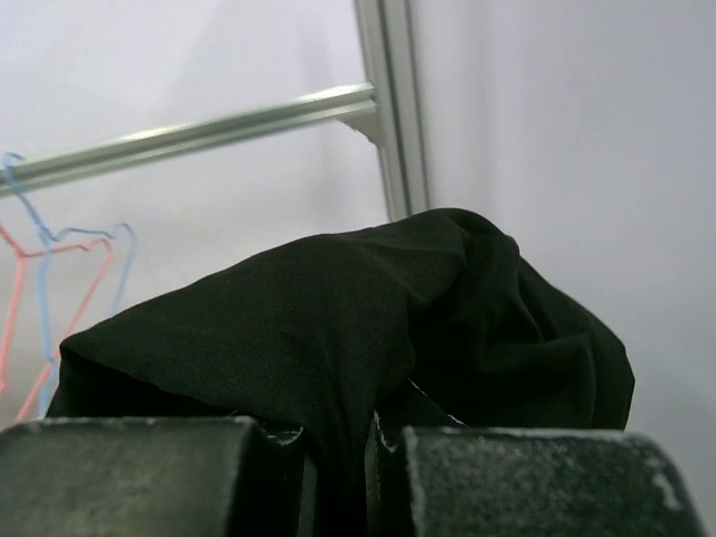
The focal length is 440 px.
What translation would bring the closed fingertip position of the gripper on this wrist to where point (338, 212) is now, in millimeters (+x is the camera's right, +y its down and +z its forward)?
(-35, -139, 718)

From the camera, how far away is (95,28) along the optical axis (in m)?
0.639

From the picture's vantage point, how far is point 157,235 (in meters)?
0.804

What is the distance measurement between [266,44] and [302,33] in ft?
0.199

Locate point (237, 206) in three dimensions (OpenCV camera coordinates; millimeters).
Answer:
(-224, -123, 816)

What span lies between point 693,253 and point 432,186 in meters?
0.348

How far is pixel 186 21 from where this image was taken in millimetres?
661

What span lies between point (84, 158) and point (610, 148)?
51.3 centimetres

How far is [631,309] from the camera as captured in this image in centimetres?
42.3

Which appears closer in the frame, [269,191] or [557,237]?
[557,237]

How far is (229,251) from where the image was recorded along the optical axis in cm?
85.0

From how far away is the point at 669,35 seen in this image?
31.6 cm

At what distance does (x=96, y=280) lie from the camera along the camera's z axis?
2.631 feet

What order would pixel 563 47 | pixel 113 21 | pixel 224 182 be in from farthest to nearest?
pixel 224 182
pixel 113 21
pixel 563 47

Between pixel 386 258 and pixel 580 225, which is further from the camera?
pixel 580 225

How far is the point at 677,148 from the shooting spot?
1.090 feet

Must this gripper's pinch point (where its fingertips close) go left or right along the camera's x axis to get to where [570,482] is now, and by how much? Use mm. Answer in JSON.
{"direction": "right", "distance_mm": 19}

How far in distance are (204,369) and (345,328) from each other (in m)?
0.029

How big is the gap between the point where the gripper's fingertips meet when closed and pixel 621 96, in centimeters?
35.8

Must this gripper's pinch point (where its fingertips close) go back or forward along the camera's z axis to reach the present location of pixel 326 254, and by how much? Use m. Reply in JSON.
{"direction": "back", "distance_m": 0.042}

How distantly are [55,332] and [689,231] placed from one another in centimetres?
99.3

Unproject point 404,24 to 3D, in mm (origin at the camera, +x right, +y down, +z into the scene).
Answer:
(50, -268, 469)

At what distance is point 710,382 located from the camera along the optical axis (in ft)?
1.178

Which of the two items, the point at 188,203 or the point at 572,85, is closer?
the point at 572,85

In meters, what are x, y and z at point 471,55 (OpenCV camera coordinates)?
(0.135, -0.258, 0.518)

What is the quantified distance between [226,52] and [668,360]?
0.718 meters

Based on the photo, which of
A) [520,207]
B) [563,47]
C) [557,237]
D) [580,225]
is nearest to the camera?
[563,47]
